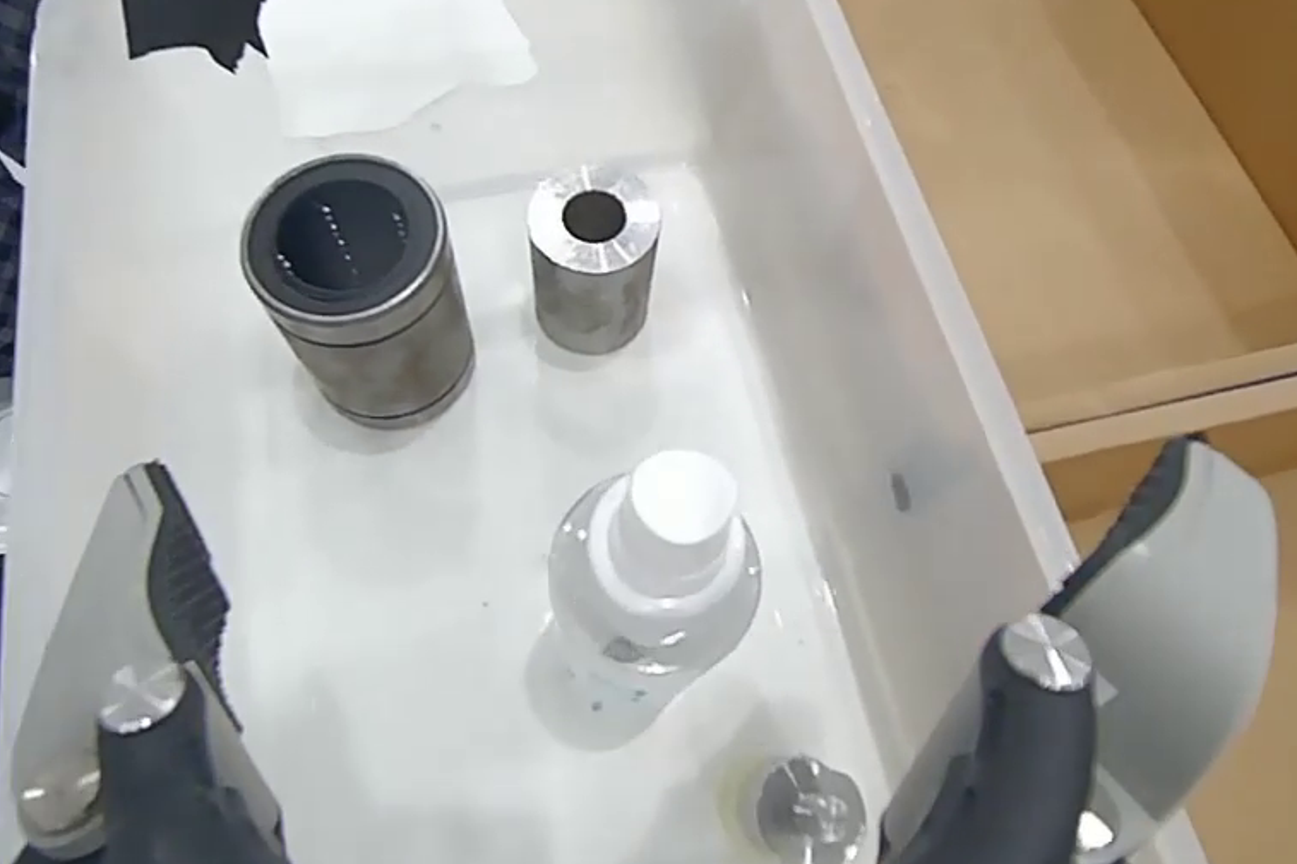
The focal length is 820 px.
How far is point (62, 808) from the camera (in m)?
0.080
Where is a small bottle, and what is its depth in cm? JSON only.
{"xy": [646, 599], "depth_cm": 12.8}
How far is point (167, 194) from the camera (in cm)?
26.3
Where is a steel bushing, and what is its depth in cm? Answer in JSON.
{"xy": [593, 264], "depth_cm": 22.8}
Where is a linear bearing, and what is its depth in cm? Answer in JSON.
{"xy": [357, 295], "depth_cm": 20.0}
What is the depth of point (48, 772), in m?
0.082
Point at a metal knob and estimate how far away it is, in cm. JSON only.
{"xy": [814, 813], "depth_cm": 20.5}
